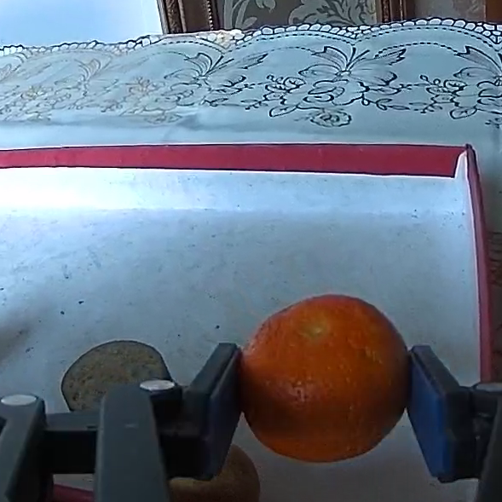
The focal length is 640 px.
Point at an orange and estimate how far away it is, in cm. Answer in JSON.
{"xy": [325, 365], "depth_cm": 12.7}
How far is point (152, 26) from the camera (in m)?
0.89
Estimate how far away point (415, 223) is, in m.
0.29
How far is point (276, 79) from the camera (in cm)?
48.4
